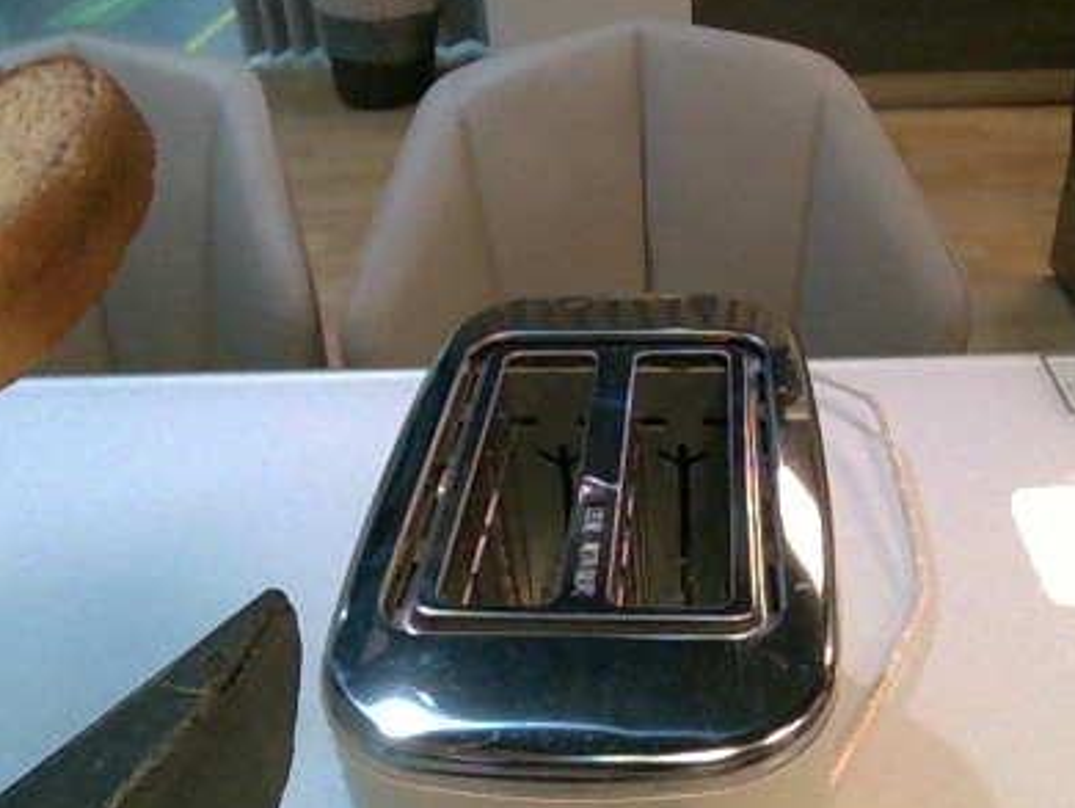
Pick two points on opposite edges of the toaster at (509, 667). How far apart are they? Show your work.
True span ≈ 14.5 cm
Endpoints: (323, 667), (842, 667)
Apparent span = 842 − 323 = 519 px
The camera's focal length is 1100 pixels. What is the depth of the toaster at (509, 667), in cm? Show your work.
Depth = focal length × true span ÷ apparent span = 1100 × 14.5 ÷ 519 = 30.7 cm
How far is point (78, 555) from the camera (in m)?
0.627
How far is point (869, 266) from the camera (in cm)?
88.1
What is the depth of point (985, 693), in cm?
53.1
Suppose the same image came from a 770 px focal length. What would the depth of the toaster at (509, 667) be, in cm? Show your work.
Depth = focal length × true span ÷ apparent span = 770 × 14.5 ÷ 519 = 21.5 cm
